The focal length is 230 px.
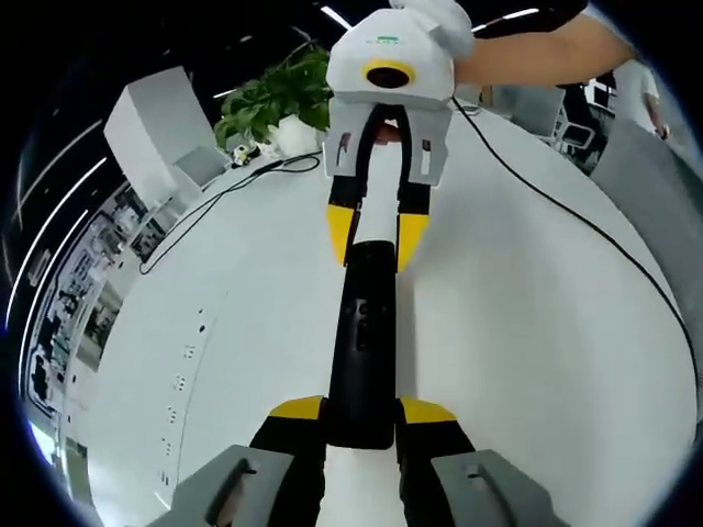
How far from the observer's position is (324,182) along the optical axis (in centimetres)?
39.2

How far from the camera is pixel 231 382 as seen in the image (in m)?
0.185

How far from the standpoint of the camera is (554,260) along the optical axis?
0.557 ft

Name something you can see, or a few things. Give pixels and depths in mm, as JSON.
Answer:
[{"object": "table", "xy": [527, 329], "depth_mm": 144}, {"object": "remote", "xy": [364, 346], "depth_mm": 124}]

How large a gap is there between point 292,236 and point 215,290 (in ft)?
0.449

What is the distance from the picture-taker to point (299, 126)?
49.4 centimetres

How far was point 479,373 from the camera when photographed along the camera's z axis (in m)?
0.138

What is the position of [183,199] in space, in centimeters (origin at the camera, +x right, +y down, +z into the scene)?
(-117.2, -51.8, 112.4)

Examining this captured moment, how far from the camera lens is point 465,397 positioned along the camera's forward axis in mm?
131

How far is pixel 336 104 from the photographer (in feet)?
0.417

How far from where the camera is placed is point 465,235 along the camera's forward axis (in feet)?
0.724

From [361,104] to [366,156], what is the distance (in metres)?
0.040

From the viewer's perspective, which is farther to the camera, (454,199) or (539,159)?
(539,159)

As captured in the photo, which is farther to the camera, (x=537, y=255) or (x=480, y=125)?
(x=480, y=125)

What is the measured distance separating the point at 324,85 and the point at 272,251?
0.417 m

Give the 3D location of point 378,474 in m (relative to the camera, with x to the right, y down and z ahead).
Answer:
(0.011, 0.131, 0.113)

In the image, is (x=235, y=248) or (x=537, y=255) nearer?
(x=537, y=255)

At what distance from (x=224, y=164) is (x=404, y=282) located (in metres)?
1.574
